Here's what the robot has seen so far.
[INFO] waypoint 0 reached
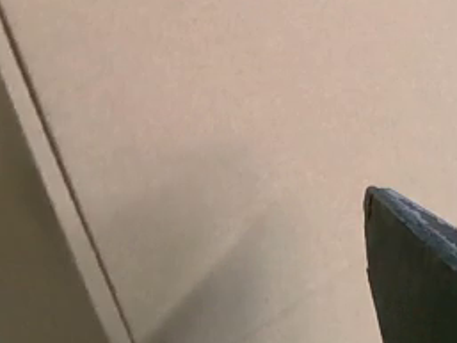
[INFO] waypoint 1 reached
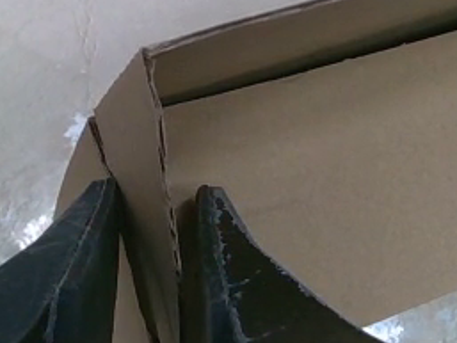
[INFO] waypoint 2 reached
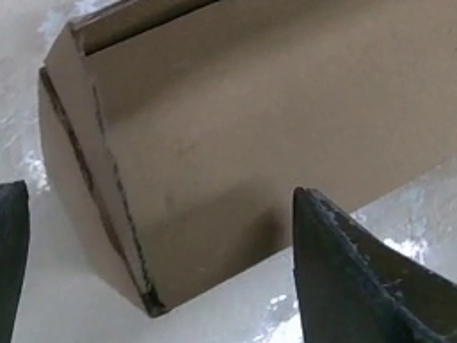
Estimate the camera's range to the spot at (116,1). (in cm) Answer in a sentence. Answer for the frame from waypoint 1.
It's 34.5 cm away.
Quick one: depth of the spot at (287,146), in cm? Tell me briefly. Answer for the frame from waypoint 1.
16.1 cm, roughly.
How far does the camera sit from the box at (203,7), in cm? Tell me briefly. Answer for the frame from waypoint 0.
About 18.9 cm from the camera.
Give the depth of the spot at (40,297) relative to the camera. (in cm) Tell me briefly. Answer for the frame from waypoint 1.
Close to 8.8 cm.
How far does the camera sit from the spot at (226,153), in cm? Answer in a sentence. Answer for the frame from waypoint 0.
It's about 18.0 cm away.
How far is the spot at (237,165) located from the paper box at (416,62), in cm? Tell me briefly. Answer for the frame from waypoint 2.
Straight line: 5.3 cm.
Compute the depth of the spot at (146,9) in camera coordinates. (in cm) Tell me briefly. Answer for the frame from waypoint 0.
Close to 17.7 cm.
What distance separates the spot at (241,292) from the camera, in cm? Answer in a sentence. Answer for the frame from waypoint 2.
It's about 34.2 cm away.
